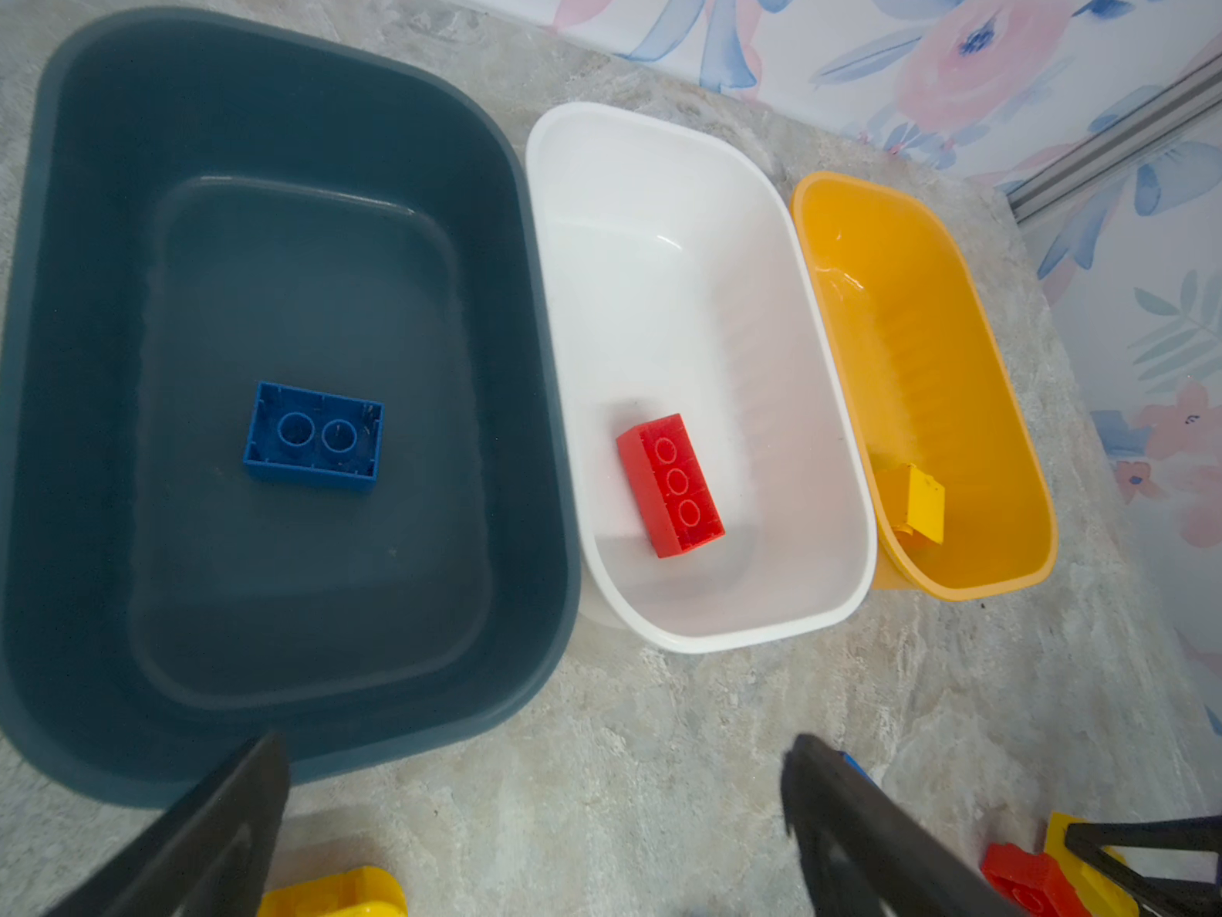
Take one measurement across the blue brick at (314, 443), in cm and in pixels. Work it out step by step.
Physical size ≈ 3.5 cm
Edges: (307, 483), (324, 393)
Size in the image = √((324 − 307)² + (483 − 393)²) = 92 px
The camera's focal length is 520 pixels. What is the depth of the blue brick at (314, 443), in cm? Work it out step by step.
Depth = focal length × physical size / size in the image = 520 × 3.5 / 92 = 19.8 cm
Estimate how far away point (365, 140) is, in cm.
23.5
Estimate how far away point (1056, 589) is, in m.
0.412
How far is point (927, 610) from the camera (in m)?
0.349
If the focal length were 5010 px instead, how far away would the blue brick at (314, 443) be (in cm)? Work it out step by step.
Depth = focal length × physical size / size in the image = 5010 × 3.5 / 92 = 190.6 cm
